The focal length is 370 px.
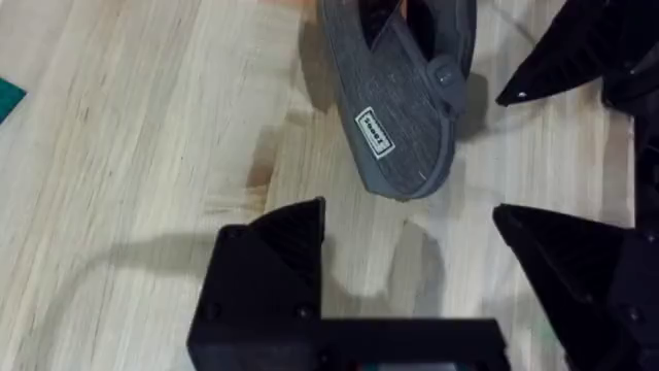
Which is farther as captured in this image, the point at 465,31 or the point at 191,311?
the point at 191,311

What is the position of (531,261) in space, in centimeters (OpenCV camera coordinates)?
(9.7, 3.4, 17.7)

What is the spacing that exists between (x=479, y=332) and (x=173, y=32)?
0.32 metres

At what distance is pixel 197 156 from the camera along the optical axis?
29.8cm

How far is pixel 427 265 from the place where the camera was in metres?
0.32

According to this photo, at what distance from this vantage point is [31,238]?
0.26 m

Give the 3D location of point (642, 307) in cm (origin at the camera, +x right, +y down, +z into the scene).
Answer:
(11.0, 4.1, 13.1)

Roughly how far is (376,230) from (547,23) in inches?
11.89

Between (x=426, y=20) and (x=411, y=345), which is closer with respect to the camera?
(x=411, y=345)

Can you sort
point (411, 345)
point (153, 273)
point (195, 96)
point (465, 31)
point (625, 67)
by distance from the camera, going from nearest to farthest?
point (411, 345) < point (625, 67) < point (465, 31) < point (153, 273) < point (195, 96)

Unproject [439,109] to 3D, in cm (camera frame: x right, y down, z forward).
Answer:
(7.4, -5.2, 24.8)

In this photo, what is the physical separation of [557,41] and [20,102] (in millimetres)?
367

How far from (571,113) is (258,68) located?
0.32m

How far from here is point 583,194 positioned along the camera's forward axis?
368 millimetres

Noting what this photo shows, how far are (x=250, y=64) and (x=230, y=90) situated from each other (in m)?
0.03

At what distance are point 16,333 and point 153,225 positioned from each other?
0.355ft

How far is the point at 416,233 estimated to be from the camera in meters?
0.32

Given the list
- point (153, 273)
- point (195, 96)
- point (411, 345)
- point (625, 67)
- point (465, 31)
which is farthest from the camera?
point (195, 96)

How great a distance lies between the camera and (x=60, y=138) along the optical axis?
11.01 inches

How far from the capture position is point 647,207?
38.0cm

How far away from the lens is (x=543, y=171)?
36.3 centimetres

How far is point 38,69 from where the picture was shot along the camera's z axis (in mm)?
286

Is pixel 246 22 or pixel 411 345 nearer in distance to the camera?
pixel 411 345
